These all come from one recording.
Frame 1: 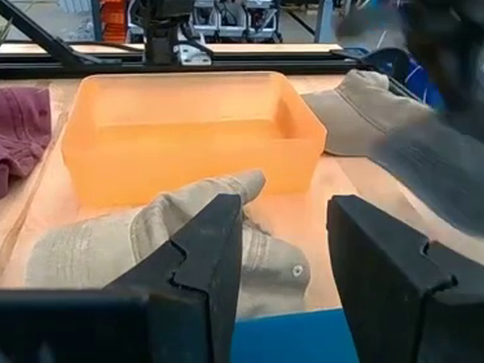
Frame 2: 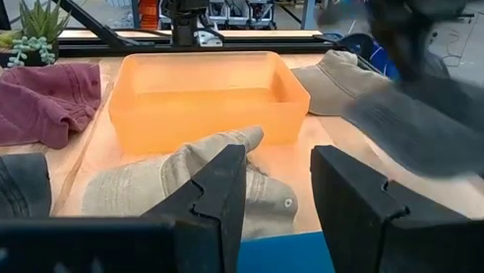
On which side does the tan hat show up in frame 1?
Left
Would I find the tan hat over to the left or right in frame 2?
Left
